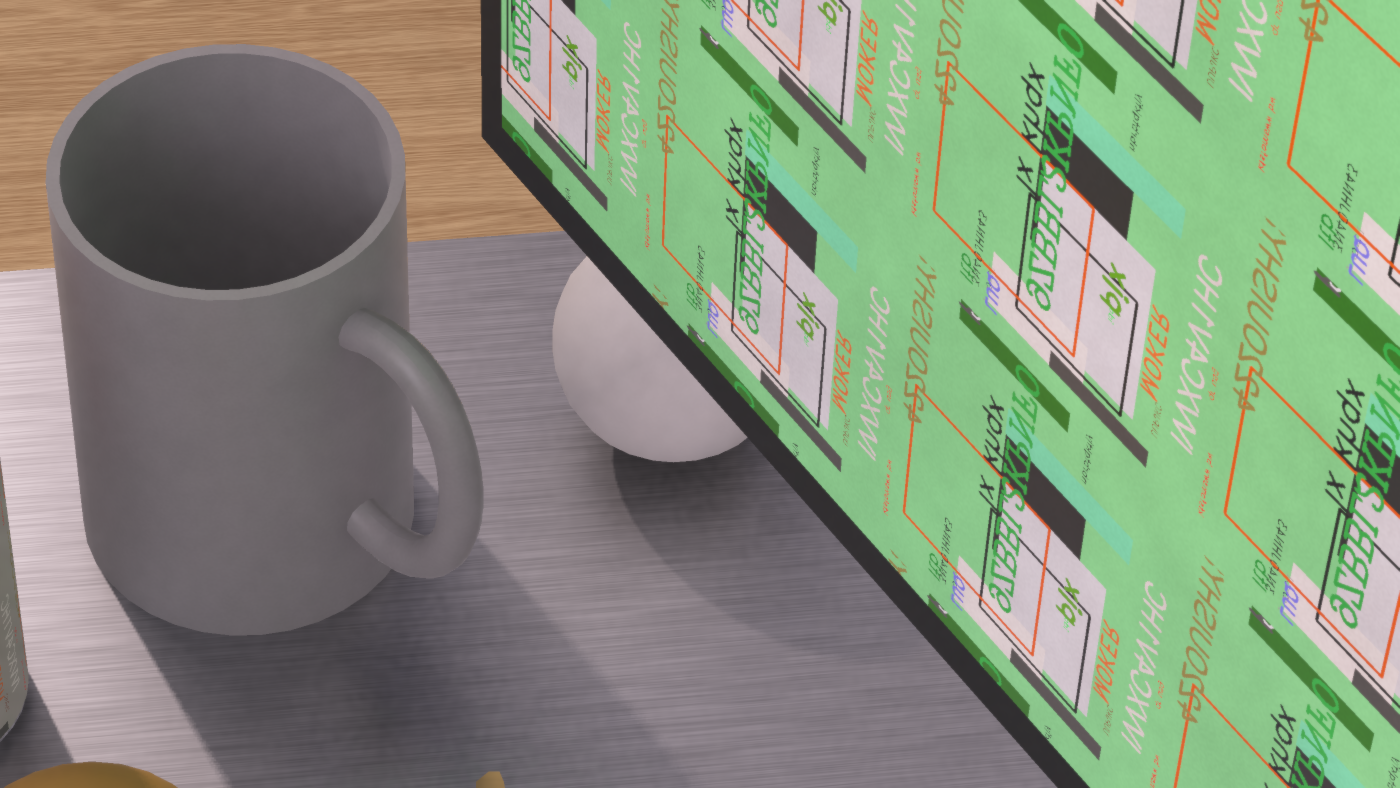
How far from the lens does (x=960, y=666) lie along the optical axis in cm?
88.2

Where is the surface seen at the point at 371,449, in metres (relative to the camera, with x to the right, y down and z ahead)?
(-0.075, 0.013, 1.027)

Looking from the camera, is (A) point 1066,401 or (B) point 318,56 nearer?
(A) point 1066,401

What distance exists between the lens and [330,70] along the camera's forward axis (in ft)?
3.326

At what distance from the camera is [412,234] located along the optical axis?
209.9 cm

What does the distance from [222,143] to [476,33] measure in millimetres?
1157

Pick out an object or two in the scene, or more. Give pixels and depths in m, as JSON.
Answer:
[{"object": "mug", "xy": [253, 389], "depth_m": 0.989}]

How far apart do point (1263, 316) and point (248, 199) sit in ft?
1.244

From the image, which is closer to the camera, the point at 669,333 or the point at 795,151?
the point at 795,151

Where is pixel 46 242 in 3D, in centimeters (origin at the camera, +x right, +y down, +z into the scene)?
(-30.2, -7.0, 208.8)

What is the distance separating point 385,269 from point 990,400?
8.27 inches

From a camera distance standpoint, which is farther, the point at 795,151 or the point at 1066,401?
the point at 795,151

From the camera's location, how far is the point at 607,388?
1.057m

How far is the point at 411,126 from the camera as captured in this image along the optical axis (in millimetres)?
2146

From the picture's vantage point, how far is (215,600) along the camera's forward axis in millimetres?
1043

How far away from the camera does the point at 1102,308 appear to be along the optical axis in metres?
0.773

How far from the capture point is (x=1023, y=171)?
77.7 cm

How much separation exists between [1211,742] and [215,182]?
1.098 ft
